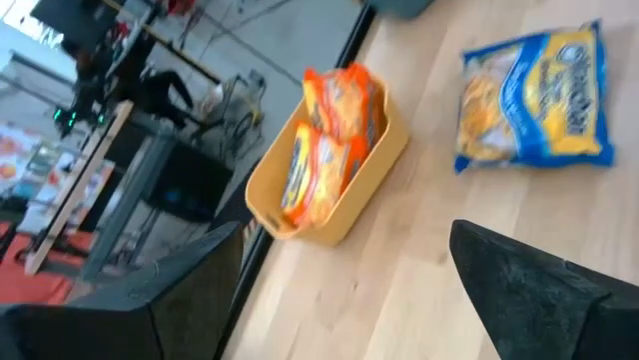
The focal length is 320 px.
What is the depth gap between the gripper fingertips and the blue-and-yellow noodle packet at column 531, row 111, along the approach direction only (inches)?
The blue-and-yellow noodle packet at column 531, row 111 is 7.0 inches ahead.

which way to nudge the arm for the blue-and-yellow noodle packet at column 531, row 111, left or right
Should be right.

